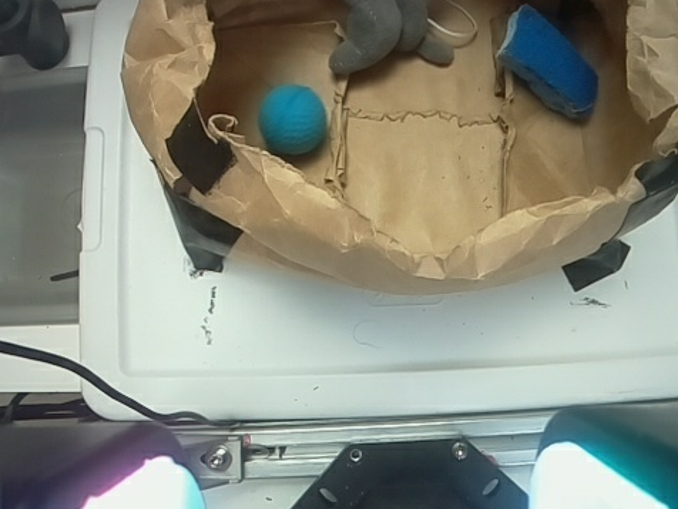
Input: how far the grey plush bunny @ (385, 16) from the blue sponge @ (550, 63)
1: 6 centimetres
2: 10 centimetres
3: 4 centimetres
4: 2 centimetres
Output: 2
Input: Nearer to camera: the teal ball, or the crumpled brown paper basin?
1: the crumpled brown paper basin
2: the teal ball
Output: 1
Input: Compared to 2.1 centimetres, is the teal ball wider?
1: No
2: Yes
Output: 2
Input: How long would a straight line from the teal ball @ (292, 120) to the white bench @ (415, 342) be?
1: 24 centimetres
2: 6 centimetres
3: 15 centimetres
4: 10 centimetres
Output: 3
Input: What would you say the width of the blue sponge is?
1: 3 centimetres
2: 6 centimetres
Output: 1
